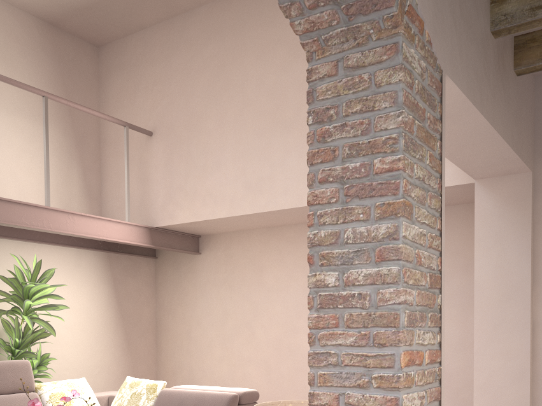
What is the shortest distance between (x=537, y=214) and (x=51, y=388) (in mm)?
3919

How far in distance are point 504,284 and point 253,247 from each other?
9.57 feet

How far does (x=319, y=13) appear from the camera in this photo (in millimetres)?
2282

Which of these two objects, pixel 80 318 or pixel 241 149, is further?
pixel 80 318

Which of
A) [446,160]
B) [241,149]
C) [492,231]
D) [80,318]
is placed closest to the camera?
[492,231]

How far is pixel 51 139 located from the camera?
6.32 m

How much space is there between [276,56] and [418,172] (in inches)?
140

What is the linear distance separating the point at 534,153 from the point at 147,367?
4.74m

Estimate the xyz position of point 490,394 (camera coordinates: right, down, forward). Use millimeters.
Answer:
(1550, 1315, 3826)

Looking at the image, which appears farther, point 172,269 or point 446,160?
point 172,269

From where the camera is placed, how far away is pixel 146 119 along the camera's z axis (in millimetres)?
6431

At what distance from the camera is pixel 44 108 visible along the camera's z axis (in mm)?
5370

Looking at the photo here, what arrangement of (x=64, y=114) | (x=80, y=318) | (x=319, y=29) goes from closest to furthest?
1. (x=319, y=29)
2. (x=80, y=318)
3. (x=64, y=114)

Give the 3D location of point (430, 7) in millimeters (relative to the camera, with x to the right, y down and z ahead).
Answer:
(623, -731, 2462)

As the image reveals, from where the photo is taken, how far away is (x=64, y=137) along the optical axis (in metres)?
6.45

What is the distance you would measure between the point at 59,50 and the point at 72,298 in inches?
99.4

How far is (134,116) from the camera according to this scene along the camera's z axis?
6551 mm

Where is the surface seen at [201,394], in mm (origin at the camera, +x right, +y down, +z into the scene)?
(-555, 1469, 4354)

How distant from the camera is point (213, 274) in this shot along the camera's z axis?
6.49 metres

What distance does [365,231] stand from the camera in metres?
2.14

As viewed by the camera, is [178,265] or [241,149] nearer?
[241,149]

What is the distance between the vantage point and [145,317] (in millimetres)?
6774

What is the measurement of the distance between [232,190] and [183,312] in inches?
72.4
